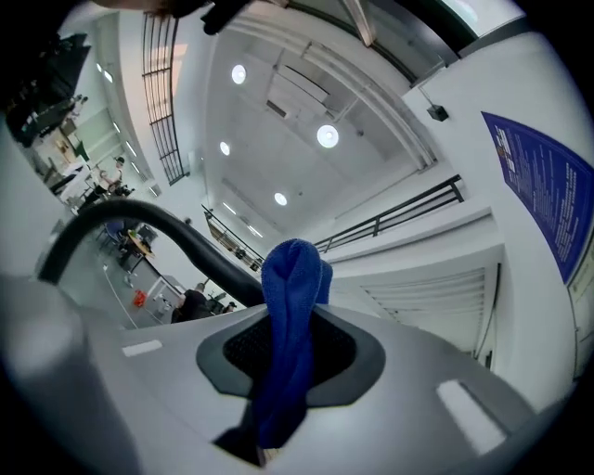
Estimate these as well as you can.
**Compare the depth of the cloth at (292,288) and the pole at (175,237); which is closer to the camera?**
The cloth is nearer.

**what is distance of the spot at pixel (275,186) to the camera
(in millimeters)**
That's 5001 millimeters.

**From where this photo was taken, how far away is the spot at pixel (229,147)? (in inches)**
Approximately 174.5 inches.

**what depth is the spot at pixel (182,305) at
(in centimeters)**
Maybe 180.6 centimeters.

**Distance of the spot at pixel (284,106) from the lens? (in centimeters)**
Its depth is about 262.0 centimeters.

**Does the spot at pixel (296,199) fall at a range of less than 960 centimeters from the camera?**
yes

